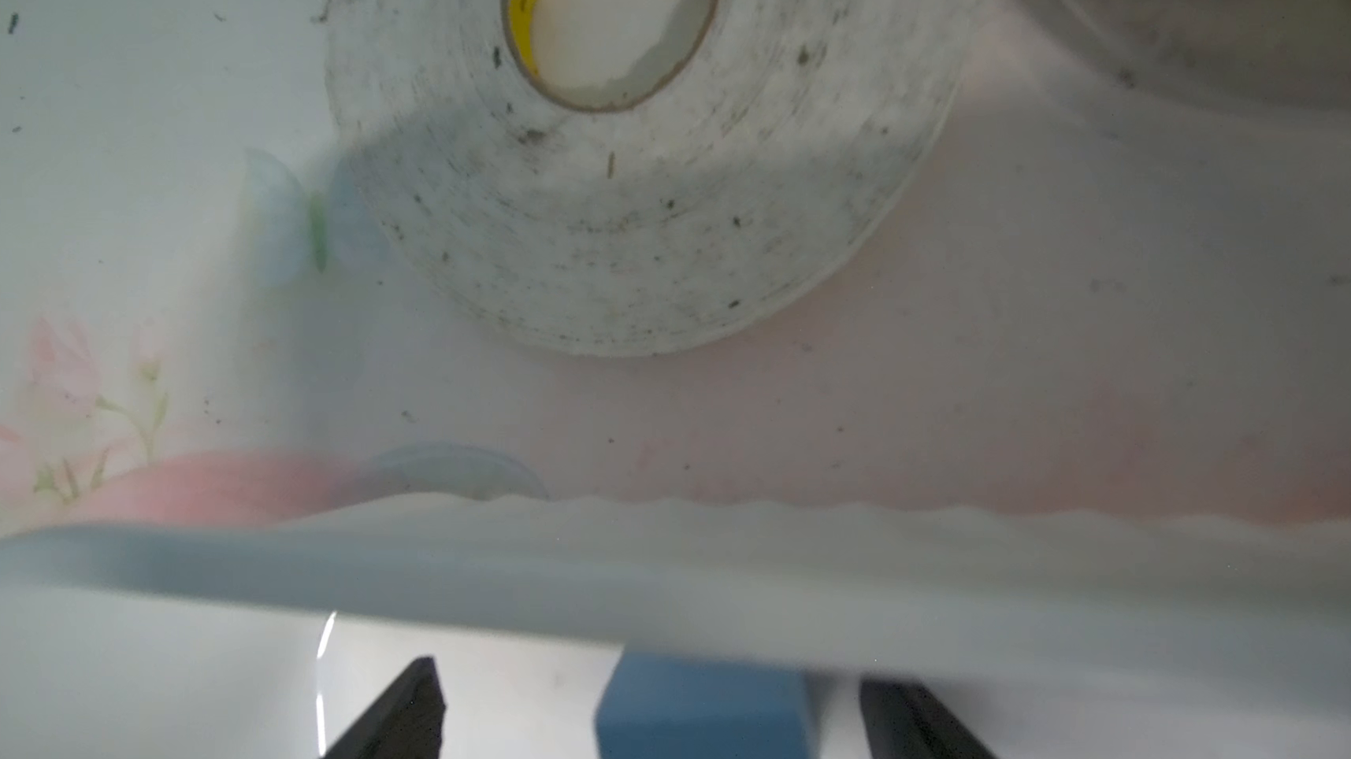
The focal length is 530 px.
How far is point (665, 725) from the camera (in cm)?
7.4
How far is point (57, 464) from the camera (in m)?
0.15
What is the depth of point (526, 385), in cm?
11.5
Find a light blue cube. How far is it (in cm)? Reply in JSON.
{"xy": [707, 741], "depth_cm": 7.3}
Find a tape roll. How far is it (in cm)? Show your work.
Position in the image: (636, 112)
Edge pixels: (334, 119), (945, 119)
Apparent size = 945 − 334 = 611 px
True size ≈ 12.2 cm
Depth = focal length × true size / apparent size = 530 × 12.2 / 611 = 10.6 cm
